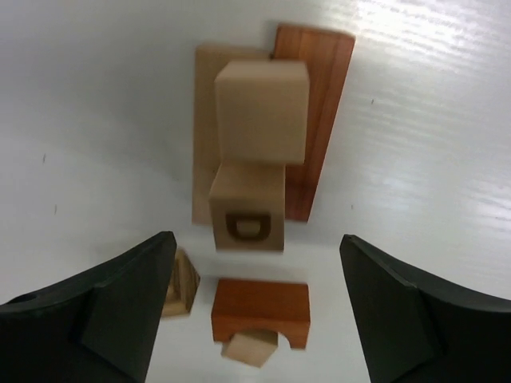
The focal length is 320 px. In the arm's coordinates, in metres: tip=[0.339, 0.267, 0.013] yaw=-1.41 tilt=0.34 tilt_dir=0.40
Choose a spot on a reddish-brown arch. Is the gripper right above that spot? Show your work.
Reddish-brown arch: pixel (261, 307)
Going straight down, the gripper lands at: (255, 240)
Error right in the picture ≈ 0.001 m
Error up in the picture ≈ -0.063 m
Picture right, in the arm's axes = (cos(yaw), sin(yaw)) = (cos(-1.41), sin(-1.41)) = (0.160, -0.987)
Picture up, in the arm's axes = (-sin(yaw), cos(yaw)) = (0.987, 0.160)
Move = error right * picture right + error up * picture up = 0.001 * (0.160, -0.987) + (-0.063) * (0.987, 0.160) = (-0.062, -0.011) m
Target = tip + move = (0.339, 0.267) + (-0.062, -0.011) = (0.277, 0.256) m
Length of the move = sqrt((-0.062)^2 + (-0.011)^2) = 0.063 m
Lined up (within 0.02 m)? 0.063 >= 0.02, so no
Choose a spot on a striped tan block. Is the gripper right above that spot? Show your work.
Striped tan block: pixel (184, 283)
Going straight down, the gripper lands at: (255, 240)
Error right in the picture ≈ -0.046 m
Error up in the picture ≈ -0.048 m
Picture right, in the arm's axes = (cos(yaw), sin(yaw)) = (cos(-1.41), sin(-1.41)) = (0.160, -0.987)
Picture up, in the arm's axes = (-sin(yaw), cos(yaw)) = (0.987, 0.160)
Move = error right * picture right + error up * picture up = -0.046 * (0.160, -0.987) + (-0.048) * (0.987, 0.160) = (-0.055, 0.038) m
Target = tip + move = (0.339, 0.267) + (-0.055, 0.038) = (0.284, 0.305) m
Length of the move = sqrt((-0.055)^2 + 0.038^2) = 0.067 m
Lined up (within 0.02 m)? 0.067 >= 0.02, so no
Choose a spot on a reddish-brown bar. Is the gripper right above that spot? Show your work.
Reddish-brown bar: pixel (319, 112)
Going straight down, the gripper lands at: (255, 240)
Error right in the picture ≈ 0.026 m
Error up in the picture ≈ 0.057 m
Picture right, in the arm's axes = (cos(yaw), sin(yaw)) = (cos(-1.41), sin(-1.41)) = (0.160, -0.987)
Picture up, in the arm's axes = (-sin(yaw), cos(yaw)) = (0.987, 0.160)
Move = error right * picture right + error up * picture up = 0.026 * (0.160, -0.987) + 0.057 * (0.987, 0.160) = (0.060, -0.017) m
Target = tip + move = (0.339, 0.267) + (0.060, -0.017) = (0.399, 0.250) m
Length of the move = sqrt(0.060^2 + (-0.017)^2) = 0.062 m
Lined up (within 0.02 m)? 0.062 >= 0.02, so no
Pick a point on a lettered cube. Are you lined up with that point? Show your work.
Lettered cube: pixel (247, 215)
Going straight down, the gripper lands at: (255, 240)
Error right in the picture ≈ -0.002 m
Error up in the picture ≈ 0.023 m
Picture right, in the arm's axes = (cos(yaw), sin(yaw)) = (cos(-1.41), sin(-1.41)) = (0.160, -0.987)
Picture up, in the arm's axes = (-sin(yaw), cos(yaw)) = (0.987, 0.160)
Move = error right * picture right + error up * picture up = -0.002 * (0.160, -0.987) + 0.023 * (0.987, 0.160) = (0.022, 0.006) m
Target = tip + move = (0.339, 0.267) + (0.022, 0.006) = (0.361, 0.273) m
Length of the move = sqrt(0.022^2 + 0.006^2) = 0.023 m
Lined up (within 0.02 m)? 0.023 >= 0.02, so no
